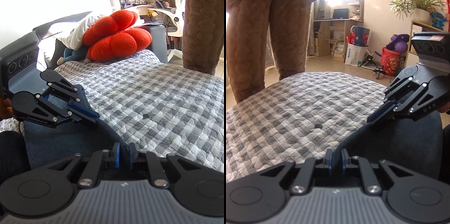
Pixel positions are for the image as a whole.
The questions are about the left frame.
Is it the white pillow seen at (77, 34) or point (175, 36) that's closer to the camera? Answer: the white pillow seen at (77, 34)
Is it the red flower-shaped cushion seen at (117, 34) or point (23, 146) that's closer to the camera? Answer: point (23, 146)
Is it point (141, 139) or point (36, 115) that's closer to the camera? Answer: point (36, 115)
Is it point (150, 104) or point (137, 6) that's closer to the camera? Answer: point (150, 104)
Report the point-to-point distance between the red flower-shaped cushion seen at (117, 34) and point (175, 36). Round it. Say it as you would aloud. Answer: eighty centimetres
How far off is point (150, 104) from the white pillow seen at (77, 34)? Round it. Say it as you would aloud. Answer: sixty-four centimetres
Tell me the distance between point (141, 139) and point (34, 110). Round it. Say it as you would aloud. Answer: seventeen centimetres
